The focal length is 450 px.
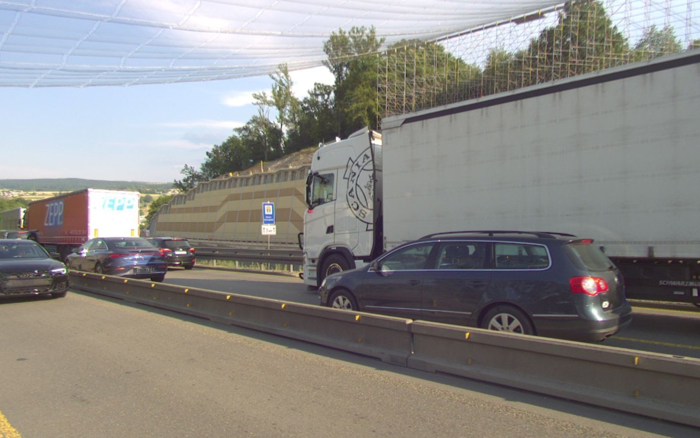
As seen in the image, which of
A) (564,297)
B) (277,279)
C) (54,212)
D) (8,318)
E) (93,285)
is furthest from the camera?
(54,212)

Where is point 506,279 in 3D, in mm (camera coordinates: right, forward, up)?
(1841, 5237, -689)

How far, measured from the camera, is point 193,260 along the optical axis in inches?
810

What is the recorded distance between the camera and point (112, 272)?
13232mm

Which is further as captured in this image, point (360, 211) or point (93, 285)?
point (93, 285)

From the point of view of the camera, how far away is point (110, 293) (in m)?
11.3

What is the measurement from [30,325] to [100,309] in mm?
1743

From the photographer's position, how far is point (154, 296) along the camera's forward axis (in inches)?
384

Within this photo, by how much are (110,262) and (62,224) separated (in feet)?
57.6

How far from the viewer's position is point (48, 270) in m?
12.2

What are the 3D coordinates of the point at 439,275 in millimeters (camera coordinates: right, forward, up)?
(1178, 5877, -724)

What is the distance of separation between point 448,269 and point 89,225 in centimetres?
2385

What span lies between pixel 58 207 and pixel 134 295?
2201 cm

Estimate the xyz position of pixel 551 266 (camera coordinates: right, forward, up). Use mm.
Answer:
(2245, 4944, -517)

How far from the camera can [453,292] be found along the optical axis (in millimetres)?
5703

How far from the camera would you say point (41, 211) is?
31.1 meters

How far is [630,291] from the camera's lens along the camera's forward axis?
176 inches

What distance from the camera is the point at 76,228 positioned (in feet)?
84.1

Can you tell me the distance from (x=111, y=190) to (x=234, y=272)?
1060 centimetres

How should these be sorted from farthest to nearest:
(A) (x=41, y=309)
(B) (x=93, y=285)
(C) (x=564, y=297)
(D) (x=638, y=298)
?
(B) (x=93, y=285) → (A) (x=41, y=309) → (C) (x=564, y=297) → (D) (x=638, y=298)

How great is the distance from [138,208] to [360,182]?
1943 centimetres

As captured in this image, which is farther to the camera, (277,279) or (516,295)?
(277,279)

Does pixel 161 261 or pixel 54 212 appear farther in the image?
pixel 54 212
